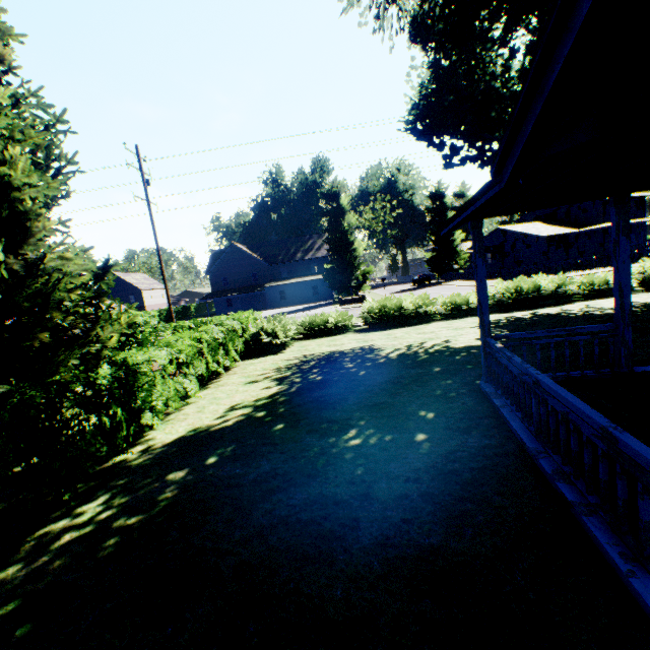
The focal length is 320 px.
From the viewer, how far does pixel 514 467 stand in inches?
172

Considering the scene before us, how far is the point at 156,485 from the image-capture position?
5234 millimetres

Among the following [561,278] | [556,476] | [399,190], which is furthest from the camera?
[399,190]

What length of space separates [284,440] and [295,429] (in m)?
0.45

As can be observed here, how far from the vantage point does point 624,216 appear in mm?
6035

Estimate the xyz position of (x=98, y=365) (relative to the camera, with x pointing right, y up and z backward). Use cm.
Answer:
(-497, -88, -711)

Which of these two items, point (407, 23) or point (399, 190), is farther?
point (399, 190)

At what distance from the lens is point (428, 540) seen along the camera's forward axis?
11.2 ft

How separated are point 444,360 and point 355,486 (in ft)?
20.6

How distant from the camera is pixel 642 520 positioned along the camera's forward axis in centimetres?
260

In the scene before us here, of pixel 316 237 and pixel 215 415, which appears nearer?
pixel 215 415

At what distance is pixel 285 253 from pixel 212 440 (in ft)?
166

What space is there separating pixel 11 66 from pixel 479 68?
55.3ft

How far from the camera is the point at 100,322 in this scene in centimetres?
714

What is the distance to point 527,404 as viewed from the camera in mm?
4859

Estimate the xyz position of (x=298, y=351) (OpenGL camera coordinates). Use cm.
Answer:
(-118, -118, -1420)

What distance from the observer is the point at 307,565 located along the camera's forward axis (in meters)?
3.34

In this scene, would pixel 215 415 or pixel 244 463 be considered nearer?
pixel 244 463

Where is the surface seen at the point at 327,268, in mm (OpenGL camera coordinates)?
(332, 7377, -42531)

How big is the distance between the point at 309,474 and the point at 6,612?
3.47 meters

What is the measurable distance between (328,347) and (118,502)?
32.4 ft

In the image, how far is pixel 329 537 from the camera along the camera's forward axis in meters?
3.65

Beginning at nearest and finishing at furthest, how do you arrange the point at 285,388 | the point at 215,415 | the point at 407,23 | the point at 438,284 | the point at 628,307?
the point at 628,307 → the point at 215,415 → the point at 285,388 → the point at 407,23 → the point at 438,284
